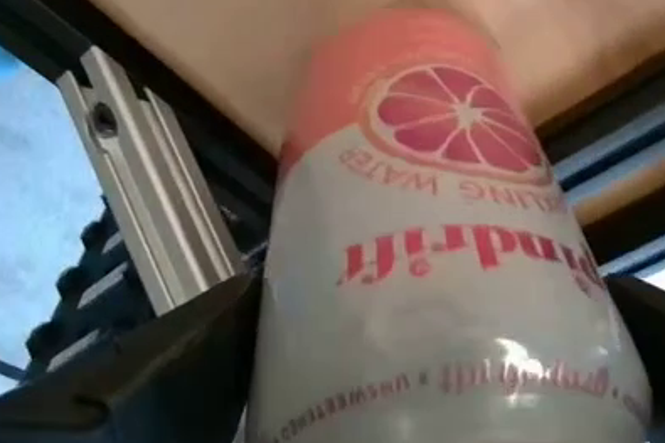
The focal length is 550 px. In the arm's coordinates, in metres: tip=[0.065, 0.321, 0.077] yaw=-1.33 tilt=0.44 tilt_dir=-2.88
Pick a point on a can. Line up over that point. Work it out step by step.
Can: pixel (450, 391)
Spot straight below the gripper: (426, 81)
Gap right in the image ≈ -0.004 m
Gap up in the image ≈ 0.028 m, ignoring height (the point only appears below the landing spot because of the viewpoint)
Image right, in the arm's axes = (cos(yaw), sin(yaw)) = (cos(-1.33), sin(-1.33)) = (0.238, -0.971)
Image up, in the arm's axes = (-sin(yaw), cos(yaw)) = (0.971, 0.238)
Move = gap right × image right + gap up × image up = -0.004 × (0.238, -0.971) + 0.028 × (0.971, 0.238) = (0.026, 0.011) m
New position = tip + move = (0.065, 0.321) + (0.026, 0.011) = (0.091, 0.332) m
Distance to move = √(0.026² + 0.011²) = 0.028 m
Lined up already (within 0.02 m)? 0.028 ≥ 0.02, so no
